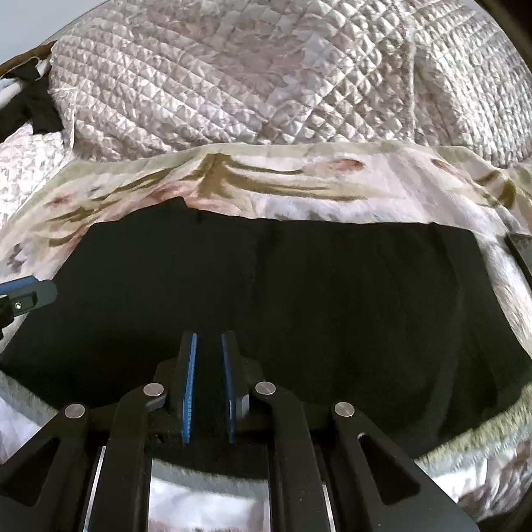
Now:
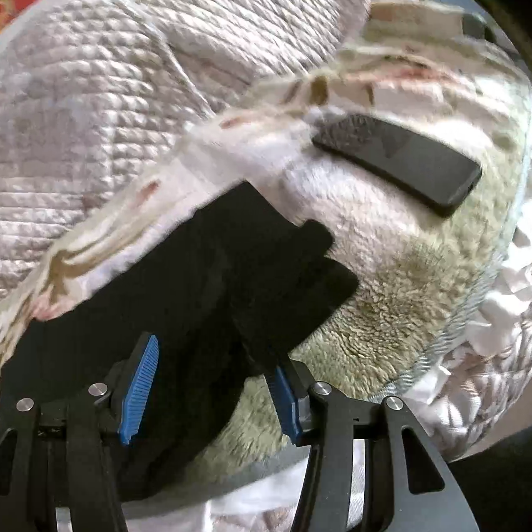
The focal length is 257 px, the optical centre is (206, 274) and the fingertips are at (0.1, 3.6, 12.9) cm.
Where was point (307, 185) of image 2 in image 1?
[502, 270]
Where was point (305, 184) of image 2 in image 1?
[501, 268]
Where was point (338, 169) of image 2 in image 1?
[518, 274]
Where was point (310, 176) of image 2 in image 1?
[504, 264]
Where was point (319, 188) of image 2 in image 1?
[509, 279]
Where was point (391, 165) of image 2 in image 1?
out of view
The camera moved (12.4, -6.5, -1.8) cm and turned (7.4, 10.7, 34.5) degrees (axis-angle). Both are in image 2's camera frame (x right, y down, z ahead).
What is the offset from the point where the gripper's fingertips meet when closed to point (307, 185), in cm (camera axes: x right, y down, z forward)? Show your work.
In image 1: (502, 270)
Lens distortion: too large to triangulate
Depth ≈ 18.6 cm
Right of the camera ≈ 8.1 cm
Down from the camera ≈ -7.2 cm
Offset = (right, down, depth) - fingertips = (8.1, -7.2, 18.6) - (0.1, 3.6, 12.9) = (8.0, -10.8, 5.7) cm
Would closing now pinch that exact spot? no
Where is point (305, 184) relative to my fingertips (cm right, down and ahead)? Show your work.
In image 1: (501, 268)
Lens distortion: too large to triangulate
Depth ≈ 18.8 cm
Right of the camera ≈ 8.0 cm
Down from the camera ≈ -7.3 cm
Offset = (right, down, depth) - fingertips = (8.0, -7.3, 18.8) - (0.1, 3.6, 12.9) = (7.9, -10.9, 5.9) cm
Would closing now pinch that exact spot? no
